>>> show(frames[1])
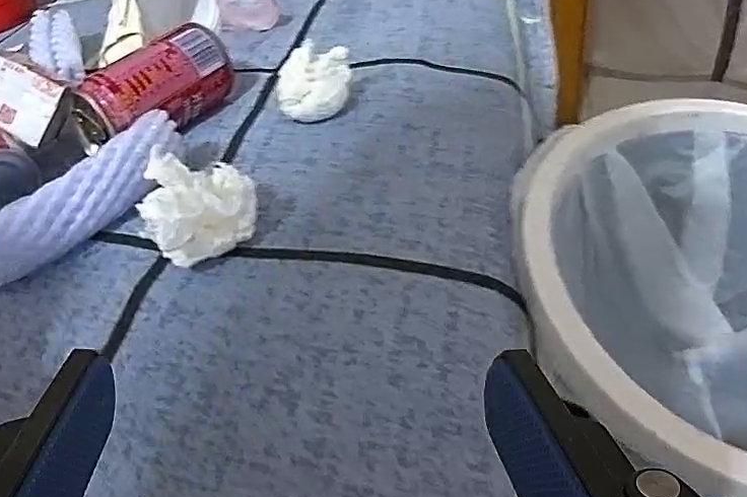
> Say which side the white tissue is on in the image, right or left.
Left
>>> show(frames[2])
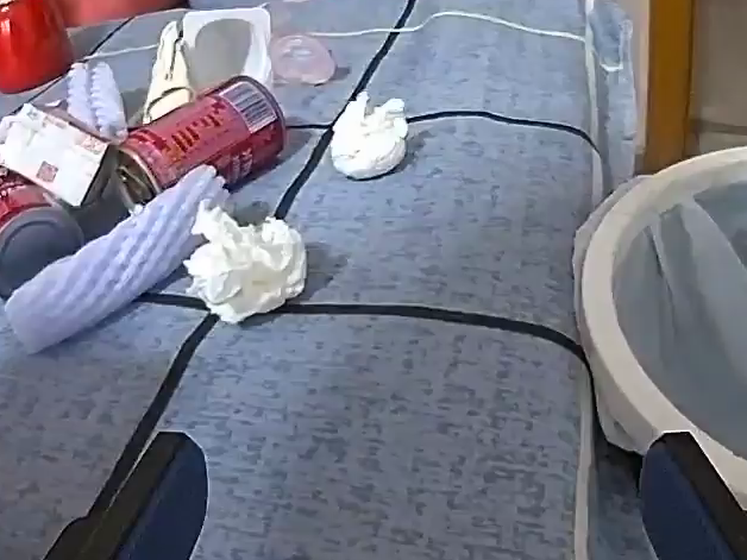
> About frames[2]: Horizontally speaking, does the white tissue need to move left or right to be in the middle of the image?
Right
